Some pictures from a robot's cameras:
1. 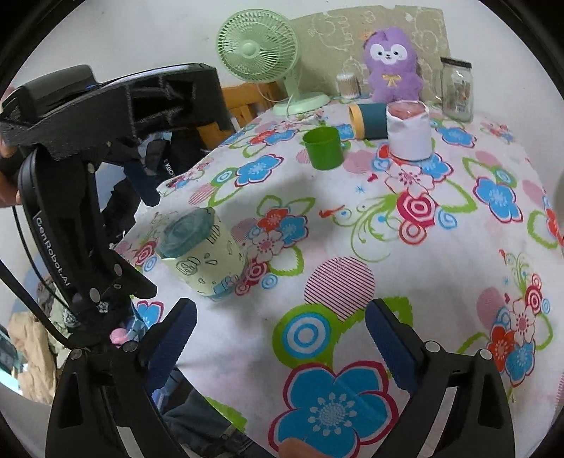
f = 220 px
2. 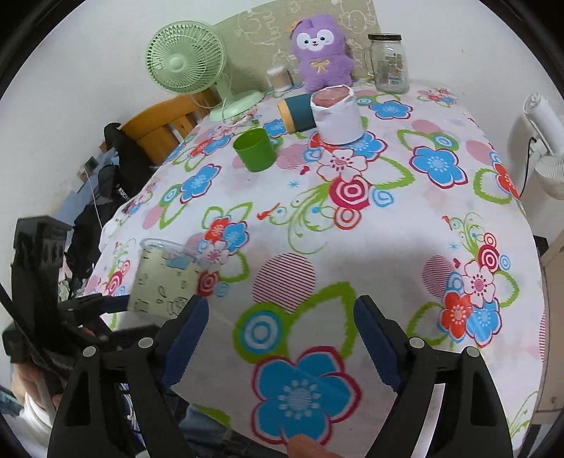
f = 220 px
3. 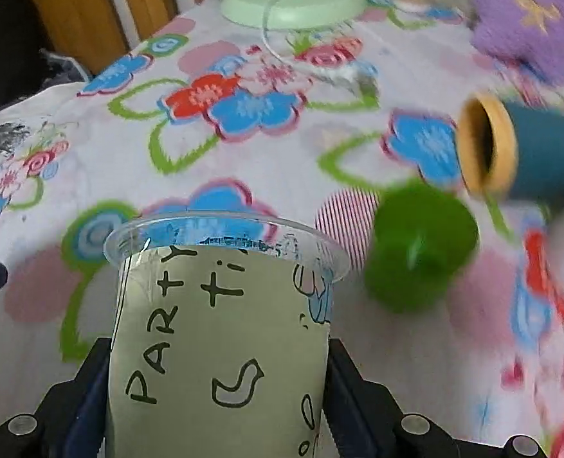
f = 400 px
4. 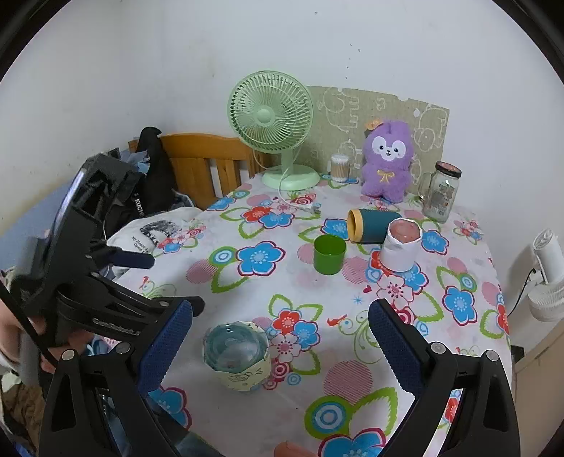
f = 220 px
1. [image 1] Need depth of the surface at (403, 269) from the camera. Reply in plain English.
Seen from the camera, the surface at (403, 269) lies at a depth of 163 mm.
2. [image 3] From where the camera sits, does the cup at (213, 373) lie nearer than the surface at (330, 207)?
Yep
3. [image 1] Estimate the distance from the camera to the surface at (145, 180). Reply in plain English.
The camera is separated from the surface at (145, 180) by 165 mm.
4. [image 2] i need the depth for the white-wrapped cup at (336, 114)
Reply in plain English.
The distance between the camera and the white-wrapped cup at (336, 114) comes out to 239 mm.
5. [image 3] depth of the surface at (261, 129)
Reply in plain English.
The surface at (261, 129) sits 286 mm from the camera.
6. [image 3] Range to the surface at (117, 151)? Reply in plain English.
The camera is separated from the surface at (117, 151) by 284 mm.
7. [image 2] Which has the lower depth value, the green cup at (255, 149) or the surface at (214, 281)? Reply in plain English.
In the comparison between the green cup at (255, 149) and the surface at (214, 281), the closer to the camera is the surface at (214, 281).
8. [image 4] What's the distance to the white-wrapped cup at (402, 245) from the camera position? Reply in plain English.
The camera is separated from the white-wrapped cup at (402, 245) by 311 mm.
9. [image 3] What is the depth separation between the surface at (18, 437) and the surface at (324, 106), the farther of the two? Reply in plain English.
The depth of the surface at (324, 106) exceeds that of the surface at (18, 437) by 241 mm.
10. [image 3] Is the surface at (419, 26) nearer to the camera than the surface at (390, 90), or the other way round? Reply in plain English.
Between the surface at (390, 90) and the surface at (419, 26), the one that comes first in depth is the surface at (390, 90).
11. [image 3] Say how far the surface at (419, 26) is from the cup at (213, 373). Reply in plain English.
Between the surface at (419, 26) and the cup at (213, 373), the distance is 441 mm.
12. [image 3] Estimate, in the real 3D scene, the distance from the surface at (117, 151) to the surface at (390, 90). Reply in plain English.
The surface at (390, 90) lies at a distance from the surface at (117, 151) of about 228 mm.
